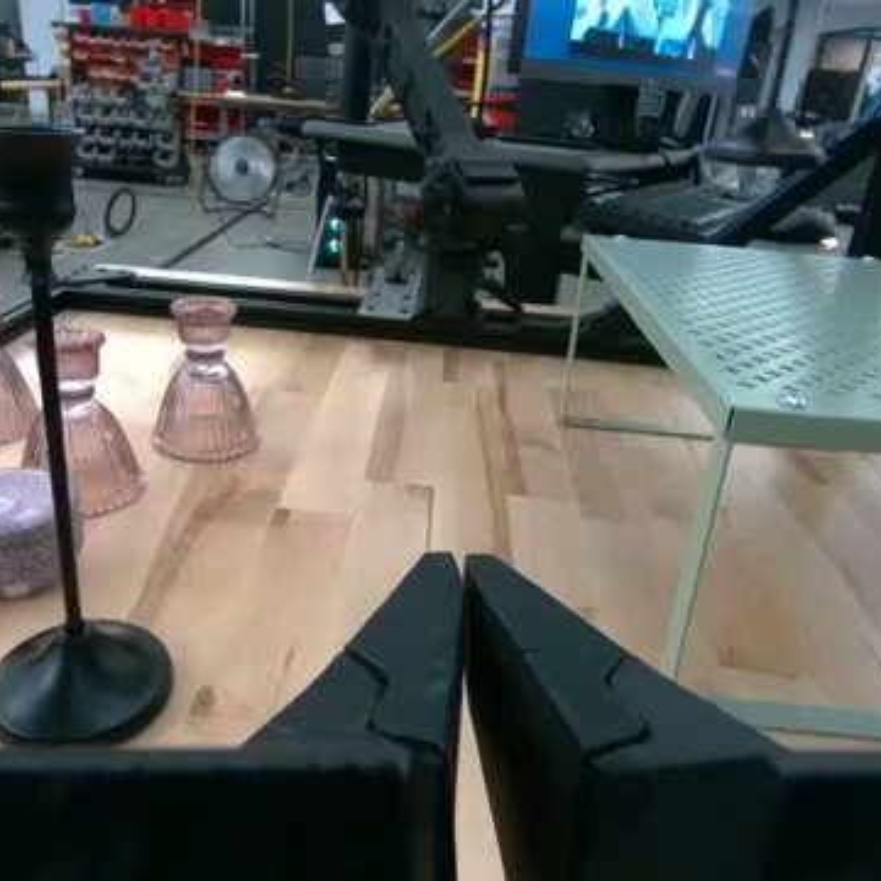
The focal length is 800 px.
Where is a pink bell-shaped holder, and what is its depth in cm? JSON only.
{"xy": [206, 431], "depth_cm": 47.9}
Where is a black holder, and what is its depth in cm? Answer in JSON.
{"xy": [81, 681], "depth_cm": 28.8}
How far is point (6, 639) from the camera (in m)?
0.328
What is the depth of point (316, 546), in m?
0.409
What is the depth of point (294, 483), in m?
0.467
